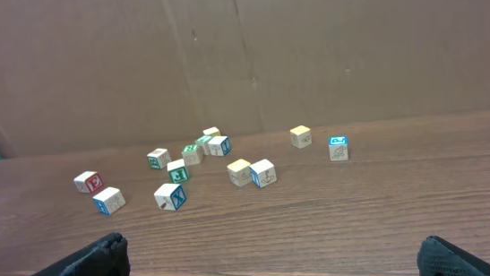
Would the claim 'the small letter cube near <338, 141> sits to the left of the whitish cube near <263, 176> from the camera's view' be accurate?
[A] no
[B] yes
[A] no
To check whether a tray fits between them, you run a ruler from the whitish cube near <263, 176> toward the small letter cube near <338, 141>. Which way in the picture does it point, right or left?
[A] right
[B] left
[A] right
